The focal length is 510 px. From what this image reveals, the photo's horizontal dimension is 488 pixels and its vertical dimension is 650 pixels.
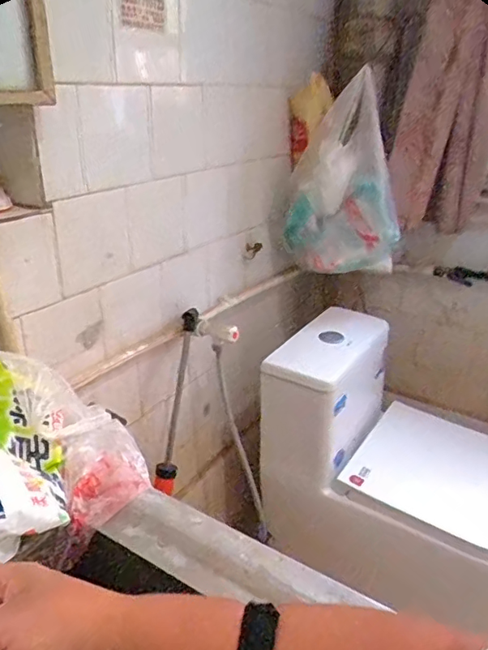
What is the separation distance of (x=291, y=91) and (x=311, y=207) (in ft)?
0.79

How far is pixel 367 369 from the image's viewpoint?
119.0 centimetres

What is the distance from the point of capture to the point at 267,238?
118.6 centimetres

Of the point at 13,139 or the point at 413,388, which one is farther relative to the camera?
the point at 413,388

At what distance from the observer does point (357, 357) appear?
1.16 meters

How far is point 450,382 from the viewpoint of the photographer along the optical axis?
62.12 inches

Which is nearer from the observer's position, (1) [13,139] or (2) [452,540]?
(1) [13,139]

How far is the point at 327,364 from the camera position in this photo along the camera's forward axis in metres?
1.15

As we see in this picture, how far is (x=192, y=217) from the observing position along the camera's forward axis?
0.98 metres

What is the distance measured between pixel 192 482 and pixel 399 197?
91.7 centimetres

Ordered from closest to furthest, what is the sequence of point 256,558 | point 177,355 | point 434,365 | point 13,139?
point 256,558
point 13,139
point 177,355
point 434,365

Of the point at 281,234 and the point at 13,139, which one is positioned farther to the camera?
the point at 281,234

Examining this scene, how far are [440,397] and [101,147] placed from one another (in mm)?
1315

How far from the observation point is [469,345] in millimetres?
1472

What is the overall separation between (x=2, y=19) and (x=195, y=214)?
0.46 meters

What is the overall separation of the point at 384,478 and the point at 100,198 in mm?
957

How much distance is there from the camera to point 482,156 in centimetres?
114.9

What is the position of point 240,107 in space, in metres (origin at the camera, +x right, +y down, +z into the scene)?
(-0.008, -0.490, 1.158)

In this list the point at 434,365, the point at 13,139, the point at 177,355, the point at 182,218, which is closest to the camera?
the point at 13,139

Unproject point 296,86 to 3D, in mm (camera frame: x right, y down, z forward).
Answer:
(108, -493, 1064)

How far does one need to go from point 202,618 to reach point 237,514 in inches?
37.61

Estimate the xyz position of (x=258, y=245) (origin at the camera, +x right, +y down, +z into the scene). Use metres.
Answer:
(0.033, -0.183, 1.180)

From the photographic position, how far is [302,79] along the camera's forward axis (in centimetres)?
105.0
